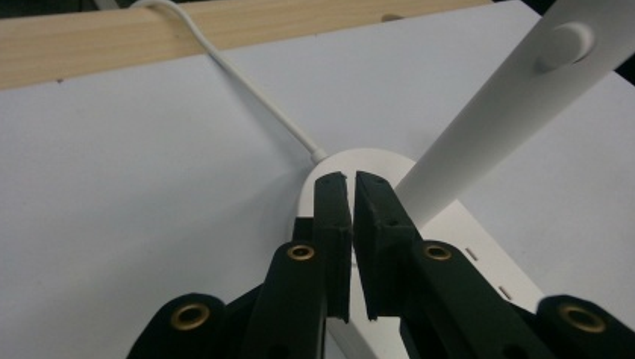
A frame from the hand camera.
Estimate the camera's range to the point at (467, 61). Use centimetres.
34.2 cm
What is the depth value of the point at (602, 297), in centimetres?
22.3 cm
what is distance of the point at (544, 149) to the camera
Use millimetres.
297 mm
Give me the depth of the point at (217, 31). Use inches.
11.5 in
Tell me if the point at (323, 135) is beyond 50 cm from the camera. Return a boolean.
False
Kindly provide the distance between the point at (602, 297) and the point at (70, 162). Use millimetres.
342 mm
